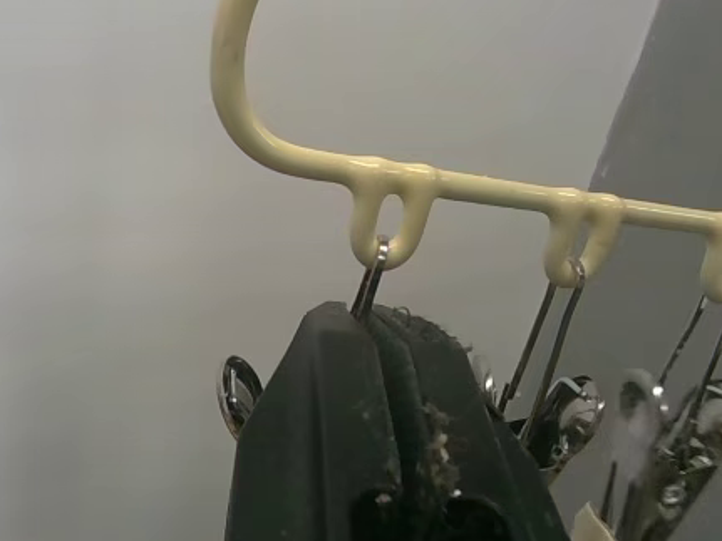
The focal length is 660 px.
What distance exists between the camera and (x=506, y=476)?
0.217ft

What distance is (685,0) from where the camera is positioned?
0.833m

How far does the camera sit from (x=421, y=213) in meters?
0.113

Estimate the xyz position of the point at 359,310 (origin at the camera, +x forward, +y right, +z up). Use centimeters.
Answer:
(9.7, -0.1, -0.6)

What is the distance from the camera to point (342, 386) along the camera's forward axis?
0.234 ft

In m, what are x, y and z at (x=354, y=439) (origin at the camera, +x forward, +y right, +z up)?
(0.066, -0.001, -0.017)

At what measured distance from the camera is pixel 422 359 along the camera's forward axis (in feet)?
0.258

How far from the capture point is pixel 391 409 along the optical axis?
72mm

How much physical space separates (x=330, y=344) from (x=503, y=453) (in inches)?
0.93

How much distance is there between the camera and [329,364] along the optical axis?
0.075 meters

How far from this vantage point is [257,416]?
7.1 centimetres

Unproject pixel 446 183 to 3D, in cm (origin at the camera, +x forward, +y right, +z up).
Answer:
(11.6, 1.4, 1.5)

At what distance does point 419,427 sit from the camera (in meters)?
0.069
